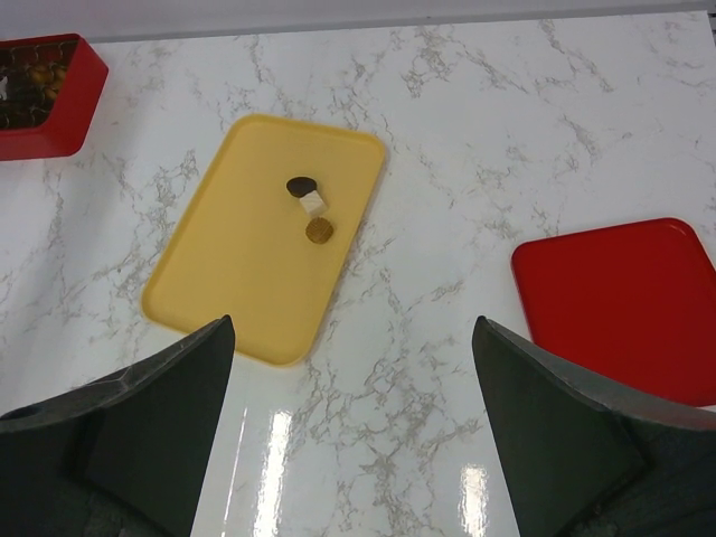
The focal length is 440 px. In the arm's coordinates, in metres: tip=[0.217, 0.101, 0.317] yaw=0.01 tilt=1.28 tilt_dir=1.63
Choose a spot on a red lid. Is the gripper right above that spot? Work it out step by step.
Red lid: at (620, 299)
Going straight down, the gripper lands at: (406, 415)
Error right in the picture ≈ 0.219 m
Error up in the picture ≈ 0.103 m
Picture right, in the arm's axes = (cos(yaw), sin(yaw)) = (cos(0.01), sin(0.01)) = (1.000, 0.010)
Picture up, in the arm's axes = (-sin(yaw), cos(yaw)) = (-0.010, 1.000)
Move = error right · picture right + error up · picture up = 0.219 · (1.000, 0.010) + 0.103 · (-0.010, 1.000) = (0.218, 0.105) m
Target = tip + move = (0.217, 0.101) + (0.218, 0.105) = (0.435, 0.206) m
Distance to move = √(0.218² + 0.105²) = 0.242 m
Lined up (within 0.02 m)? 0.242 ≥ 0.02, so no
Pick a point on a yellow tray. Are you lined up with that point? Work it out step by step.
Yellow tray: at (239, 257)
Going straight down, the gripper lands at: (406, 415)
Error right in the picture ≈ -0.187 m
Error up in the picture ≈ 0.184 m
Picture right, in the arm's axes = (cos(yaw), sin(yaw)) = (cos(0.01), sin(0.01)) = (1.000, 0.010)
Picture up, in the arm's axes = (-sin(yaw), cos(yaw)) = (-0.010, 1.000)
Move = error right · picture right + error up · picture up = -0.187 · (1.000, 0.010) + 0.184 · (-0.010, 1.000) = (-0.189, 0.182) m
Target = tip + move = (0.217, 0.101) + (-0.189, 0.182) = (0.028, 0.283) m
Distance to move = √((-0.189)² + 0.182²) = 0.262 m
Lined up (within 0.02 m)? 0.262 ≥ 0.02, so no
